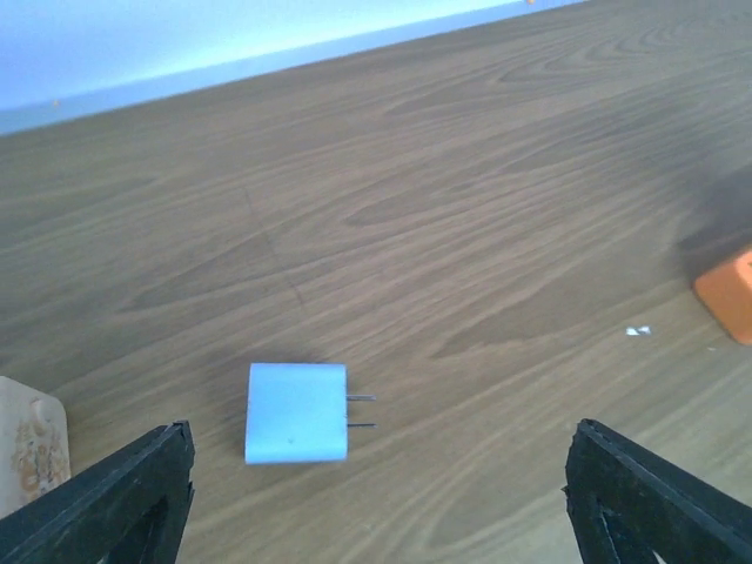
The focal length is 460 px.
Seen from the camera, does reaching the light-blue block near <296, 423> from its right put the hand between the orange socket strip near <724, 288> and the light-blue block near <296, 423>? Yes
Tapping the orange socket strip near <724, 288> on its left side as the camera sees it: will that move the orange socket strip near <724, 288> away from the light-blue block near <296, 423>? Yes
If y grows downward from the top of the photo, does the orange socket strip near <724, 288> have a bigger y than the light-blue block near <296, 423>? No
